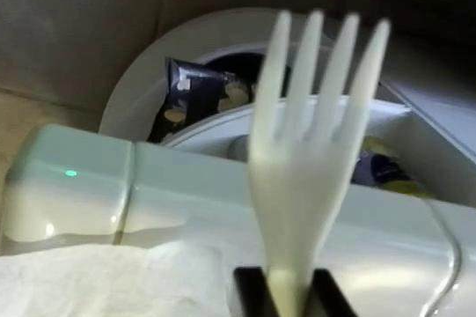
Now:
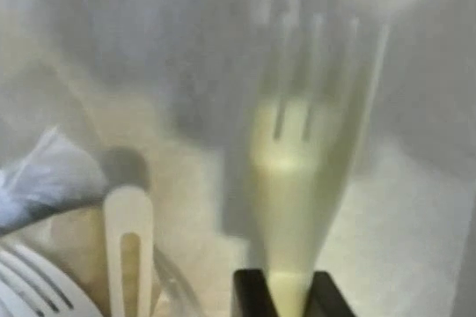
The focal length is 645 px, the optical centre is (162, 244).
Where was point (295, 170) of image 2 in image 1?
moved
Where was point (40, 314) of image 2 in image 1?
out of view
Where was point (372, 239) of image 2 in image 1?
out of view
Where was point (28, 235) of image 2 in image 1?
out of view
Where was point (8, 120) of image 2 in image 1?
out of view
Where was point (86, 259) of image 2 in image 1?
out of view
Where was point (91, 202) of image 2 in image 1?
out of view
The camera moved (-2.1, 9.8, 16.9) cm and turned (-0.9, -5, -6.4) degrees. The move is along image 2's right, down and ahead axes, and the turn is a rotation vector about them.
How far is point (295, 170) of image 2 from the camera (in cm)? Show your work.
Match in image 1: it moved, so can't triangulate
Estimated depth ≈ 16.5 cm
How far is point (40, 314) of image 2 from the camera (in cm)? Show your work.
Match in image 1: out of view, so can't triangulate
Estimated depth ≈ 19.1 cm
